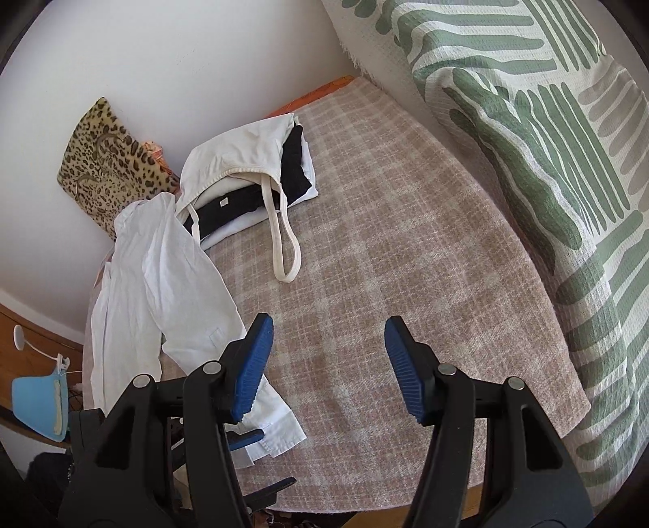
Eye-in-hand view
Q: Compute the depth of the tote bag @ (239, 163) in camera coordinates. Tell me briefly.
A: The camera is 10.9 in from the tote bag @ (239, 163).
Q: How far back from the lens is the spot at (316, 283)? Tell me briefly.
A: 9.2 in.
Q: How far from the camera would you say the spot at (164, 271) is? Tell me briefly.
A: Looks like 12.5 in.
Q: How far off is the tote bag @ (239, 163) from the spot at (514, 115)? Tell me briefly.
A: They're about 13.1 in apart.
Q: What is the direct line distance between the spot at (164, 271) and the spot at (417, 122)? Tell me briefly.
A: 16.0 in or so.
